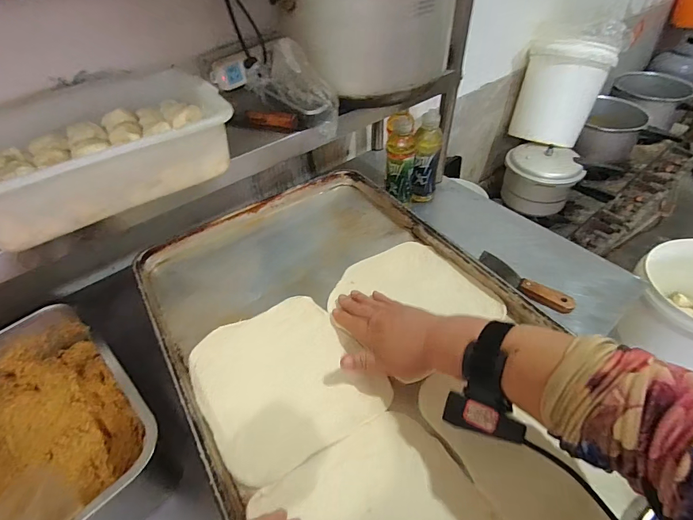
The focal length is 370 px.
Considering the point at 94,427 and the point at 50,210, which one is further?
the point at 94,427

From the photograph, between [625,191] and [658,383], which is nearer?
[658,383]

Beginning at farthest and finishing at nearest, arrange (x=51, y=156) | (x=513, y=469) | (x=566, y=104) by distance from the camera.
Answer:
(x=566, y=104)
(x=51, y=156)
(x=513, y=469)

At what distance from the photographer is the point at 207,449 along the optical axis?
36.4 centimetres

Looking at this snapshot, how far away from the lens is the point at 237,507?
1.139 feet

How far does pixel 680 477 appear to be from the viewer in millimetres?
216

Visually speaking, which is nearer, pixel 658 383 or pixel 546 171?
pixel 658 383

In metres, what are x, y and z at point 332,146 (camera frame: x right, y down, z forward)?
(-0.041, -0.349, 1.142)

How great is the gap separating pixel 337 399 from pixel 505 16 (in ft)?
5.88

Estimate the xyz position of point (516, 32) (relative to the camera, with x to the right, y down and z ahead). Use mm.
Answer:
(712, -956, 1564)

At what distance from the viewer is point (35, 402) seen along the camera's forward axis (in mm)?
568

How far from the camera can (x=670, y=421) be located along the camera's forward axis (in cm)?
23.0

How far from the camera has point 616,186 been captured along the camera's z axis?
166.7 centimetres

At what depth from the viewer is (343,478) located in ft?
1.18

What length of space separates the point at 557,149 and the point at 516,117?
22.6cm

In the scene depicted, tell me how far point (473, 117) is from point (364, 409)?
1426mm

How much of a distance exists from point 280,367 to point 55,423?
392 millimetres

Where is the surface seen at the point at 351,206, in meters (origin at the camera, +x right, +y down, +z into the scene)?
(0.009, -0.096, 0.661)

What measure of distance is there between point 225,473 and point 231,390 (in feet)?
0.28

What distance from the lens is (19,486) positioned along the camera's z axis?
1.173 ft

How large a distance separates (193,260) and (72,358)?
10.69 inches

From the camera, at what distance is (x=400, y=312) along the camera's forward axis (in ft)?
1.41

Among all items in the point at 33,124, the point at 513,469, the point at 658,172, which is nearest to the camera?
the point at 513,469
